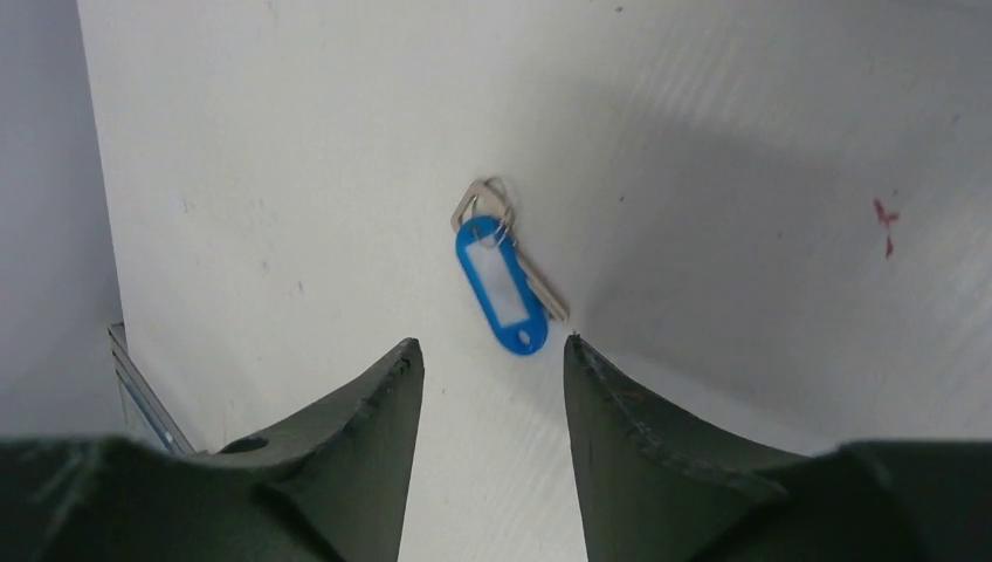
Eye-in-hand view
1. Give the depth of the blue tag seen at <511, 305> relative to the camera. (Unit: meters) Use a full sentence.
From the viewpoint of this photo, the blue tag seen at <511, 305> is 0.165 m away.
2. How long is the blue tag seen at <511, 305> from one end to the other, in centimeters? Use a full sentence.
Lengthwise, the blue tag seen at <511, 305> comes in at around 4.8 cm.
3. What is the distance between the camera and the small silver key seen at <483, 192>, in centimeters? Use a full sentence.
The small silver key seen at <483, 192> sits 16.2 cm from the camera.
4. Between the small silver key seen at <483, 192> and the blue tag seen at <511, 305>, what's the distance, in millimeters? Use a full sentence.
A string stretched from the small silver key seen at <483, 192> to the blue tag seen at <511, 305> would measure 37 mm.
